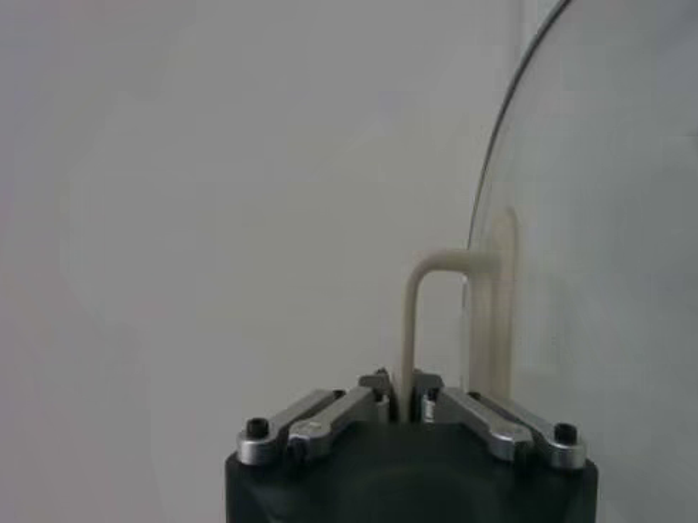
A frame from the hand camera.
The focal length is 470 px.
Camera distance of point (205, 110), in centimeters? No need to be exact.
Roughly 50cm
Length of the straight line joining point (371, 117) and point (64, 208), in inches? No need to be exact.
Roughly 13in
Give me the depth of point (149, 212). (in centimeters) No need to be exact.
Roughly 51cm
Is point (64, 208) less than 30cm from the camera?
No
